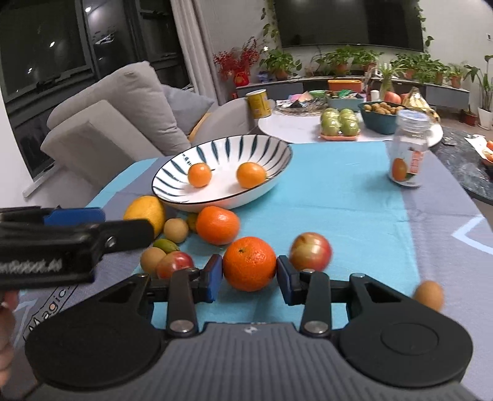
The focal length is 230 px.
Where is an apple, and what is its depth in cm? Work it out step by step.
Location: (311, 251)
Edge pixels: (289, 251), (332, 252)
Size in pixels = √((332 - 289)² + (252 - 251)²) = 43 px
Actual size ≈ 3.1 cm
Distance from the camera = focal length · actual size / size in pixels = 230 · 3.1 / 43 = 16.6 cm
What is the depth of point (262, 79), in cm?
214.7
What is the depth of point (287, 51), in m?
1.99
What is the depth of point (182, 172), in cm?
32.6
